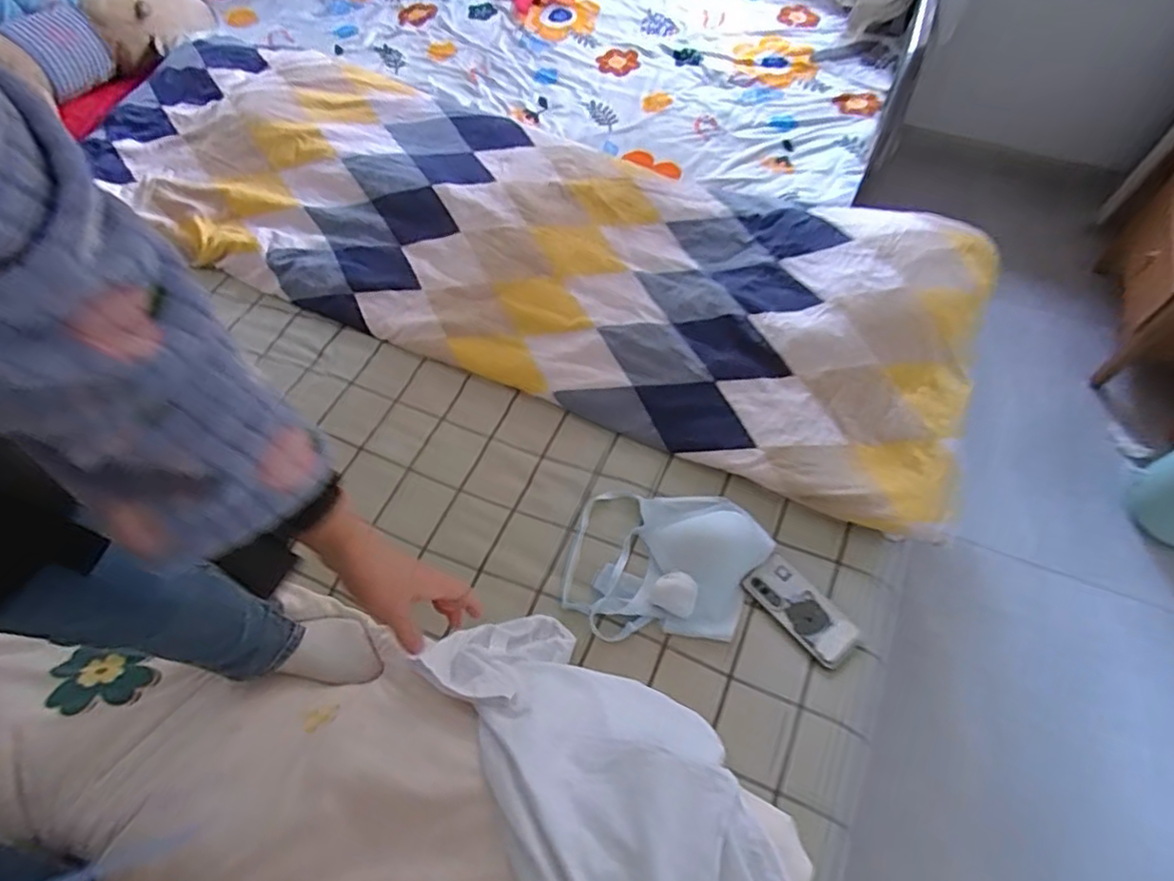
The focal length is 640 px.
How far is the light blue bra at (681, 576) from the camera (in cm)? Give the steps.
Edge pixels: (566, 550), (774, 550)
Physical size across the view ≈ 30.9 cm
Size in pixels = 774 − 566 = 208 px
Distance from the camera = focal length × physical size ÷ size in pixels = 640 × 30.9 ÷ 208 = 95.1 cm
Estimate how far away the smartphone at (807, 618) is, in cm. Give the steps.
Edge pixels: (757, 567), (847, 656)
Physical size across the view ≈ 18.1 cm
Size in pixels = √((847 − 757)² + (656 − 567)²) = 127 px
Distance from the camera = focal length × physical size ÷ size in pixels = 640 × 18.1 ÷ 127 = 91.2 cm
